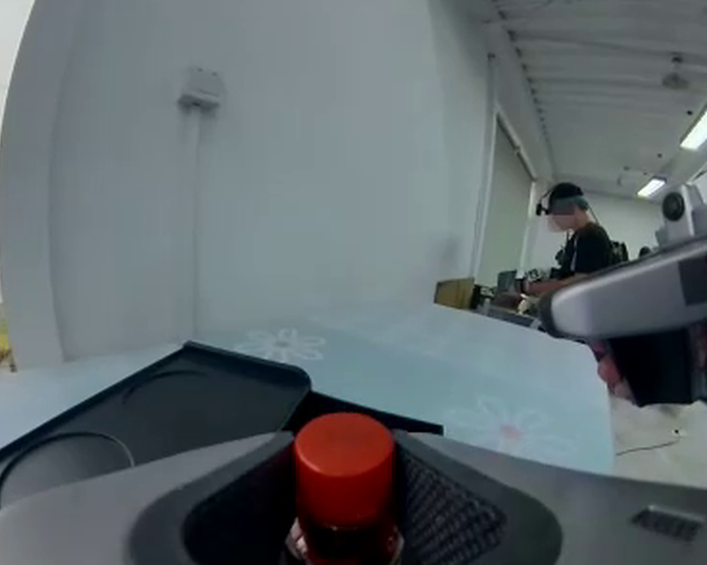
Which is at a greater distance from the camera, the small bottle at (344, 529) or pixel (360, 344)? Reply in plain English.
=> My answer is pixel (360, 344).
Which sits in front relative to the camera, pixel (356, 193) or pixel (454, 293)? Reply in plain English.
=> Pixel (356, 193) is in front.
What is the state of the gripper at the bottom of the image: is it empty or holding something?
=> The gripper is holding an object between its fingers.
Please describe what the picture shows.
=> The picture shows a red-capped object close to the camera above a table with a floral-patterned covering and a black tray, in a white-walled room where a person in dark clothing and a cap stands in the background.
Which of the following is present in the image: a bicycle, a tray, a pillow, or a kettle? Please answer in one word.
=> Tray
